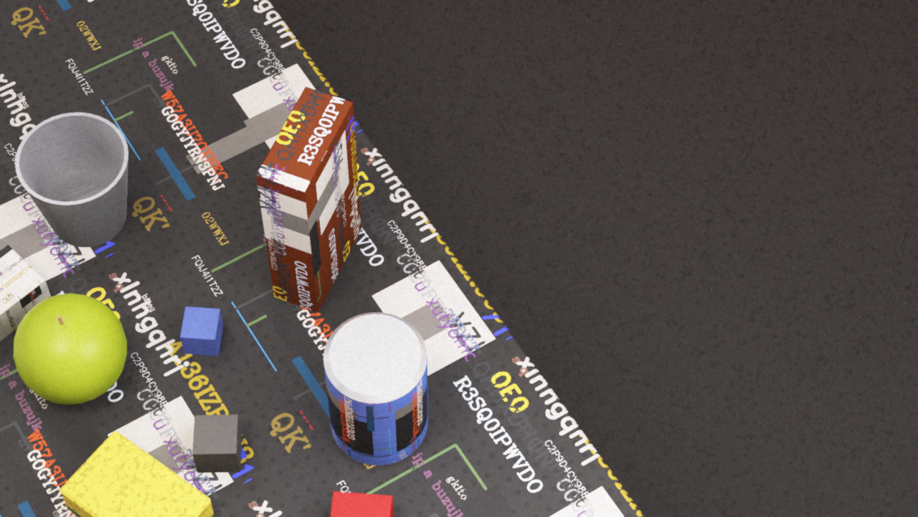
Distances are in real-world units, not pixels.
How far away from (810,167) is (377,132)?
0.60m

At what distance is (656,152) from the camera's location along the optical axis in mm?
2557

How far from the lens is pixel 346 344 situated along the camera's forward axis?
133.2cm

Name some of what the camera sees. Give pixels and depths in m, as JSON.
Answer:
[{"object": "can", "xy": [376, 388], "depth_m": 1.314}, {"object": "box", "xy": [310, 198], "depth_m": 1.345}]

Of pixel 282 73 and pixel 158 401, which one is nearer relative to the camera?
pixel 158 401

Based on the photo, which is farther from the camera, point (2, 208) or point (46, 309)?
point (2, 208)

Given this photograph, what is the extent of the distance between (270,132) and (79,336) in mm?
278

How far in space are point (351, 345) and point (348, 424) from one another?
0.206ft

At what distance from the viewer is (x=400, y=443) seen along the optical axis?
4.515 feet

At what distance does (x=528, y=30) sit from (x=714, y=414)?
25.64 inches

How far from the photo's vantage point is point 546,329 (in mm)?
2410

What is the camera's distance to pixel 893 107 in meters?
2.60

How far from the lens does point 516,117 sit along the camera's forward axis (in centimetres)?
258.7

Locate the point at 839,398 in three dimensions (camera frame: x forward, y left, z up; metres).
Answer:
(2.361, -0.482, -0.178)

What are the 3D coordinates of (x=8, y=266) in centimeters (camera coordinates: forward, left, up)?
(145.4, 35.1, -0.6)

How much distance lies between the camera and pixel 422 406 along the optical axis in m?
1.36

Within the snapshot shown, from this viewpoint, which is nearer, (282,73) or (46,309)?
(46,309)

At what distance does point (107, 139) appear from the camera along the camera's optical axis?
58.26 inches
